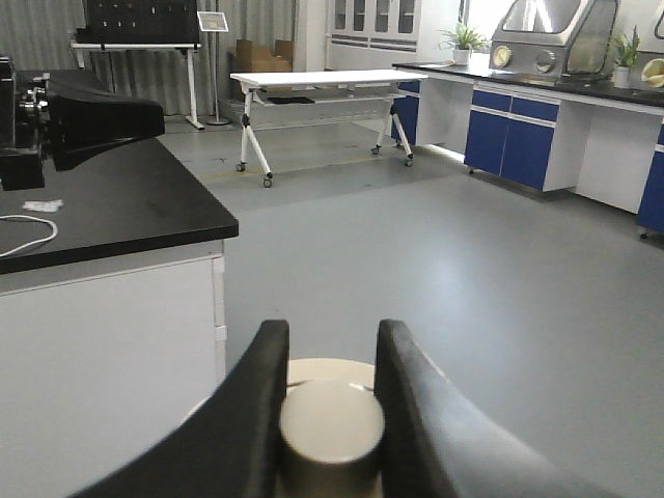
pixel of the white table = (323, 82)
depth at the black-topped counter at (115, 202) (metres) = 1.01
